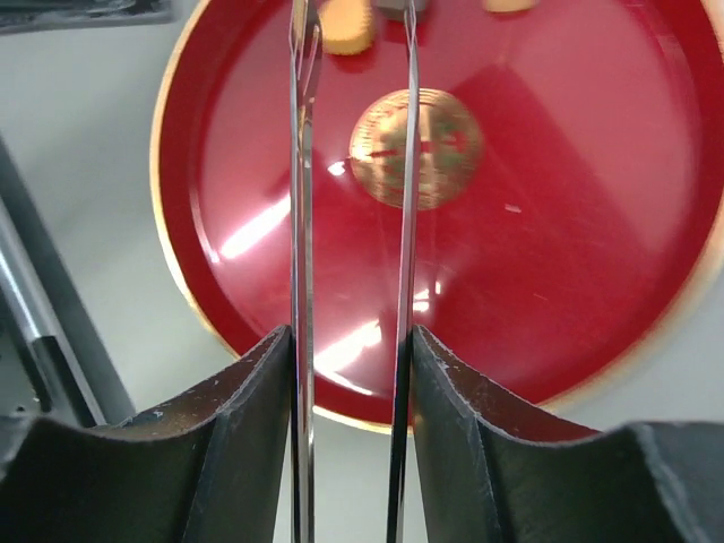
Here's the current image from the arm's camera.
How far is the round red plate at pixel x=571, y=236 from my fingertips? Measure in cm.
around 14.5 centimeters
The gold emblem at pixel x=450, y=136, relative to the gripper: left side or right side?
right
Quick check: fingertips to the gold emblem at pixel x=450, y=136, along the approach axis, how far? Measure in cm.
around 13.7 centimeters
